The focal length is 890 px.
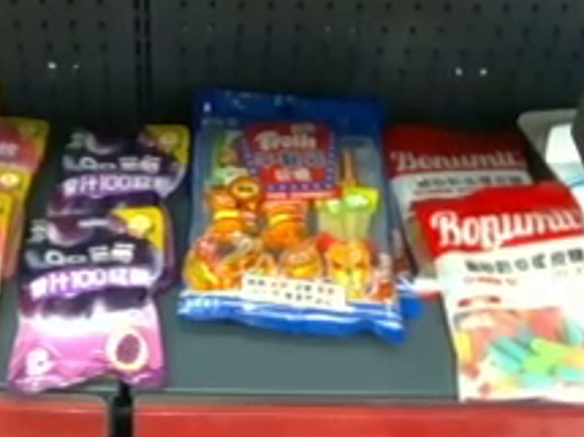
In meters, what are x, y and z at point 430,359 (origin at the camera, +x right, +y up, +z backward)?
(0.096, -0.099, -0.655)

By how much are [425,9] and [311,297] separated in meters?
0.272

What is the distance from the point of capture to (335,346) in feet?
2.135

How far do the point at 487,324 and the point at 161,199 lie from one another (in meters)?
0.265

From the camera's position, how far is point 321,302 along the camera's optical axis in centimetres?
64.2

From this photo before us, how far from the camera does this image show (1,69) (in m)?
0.750

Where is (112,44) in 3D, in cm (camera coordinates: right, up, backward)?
(-15.5, 15.0, -74.2)

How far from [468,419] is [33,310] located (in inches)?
12.37

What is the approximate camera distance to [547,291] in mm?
669

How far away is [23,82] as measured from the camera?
30.13 inches

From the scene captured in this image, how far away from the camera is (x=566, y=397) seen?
645 mm

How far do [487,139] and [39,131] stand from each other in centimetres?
39.8

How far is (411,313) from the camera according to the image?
0.676 meters

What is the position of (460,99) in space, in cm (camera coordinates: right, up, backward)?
(15.2, 11.0, -82.5)

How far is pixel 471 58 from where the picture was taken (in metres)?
0.791

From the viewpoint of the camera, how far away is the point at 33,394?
23.69 inches
